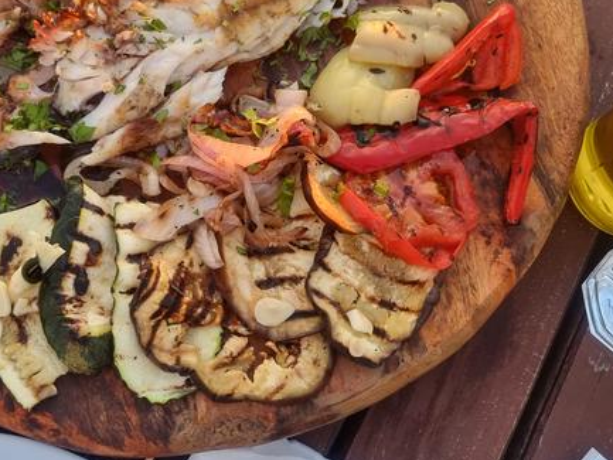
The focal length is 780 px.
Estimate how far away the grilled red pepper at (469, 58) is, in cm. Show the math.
Edge pixels: (422, 97), (516, 13)
True size ~ 7.2 cm
Apparent size = sqrt((516 - 422)**2 + (97 - 13)**2) = 126 px
Depth = focal length * true size / apparent size = 780 * 7.2 / 126 = 44.6 cm
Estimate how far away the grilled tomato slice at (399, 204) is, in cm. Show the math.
Edge pixels: (338, 201), (476, 201)
True size ~ 7.5 cm
Apparent size = 476 - 338 = 138 px
Depth = focal length * true size / apparent size = 780 * 7.5 / 138 = 42.4 cm
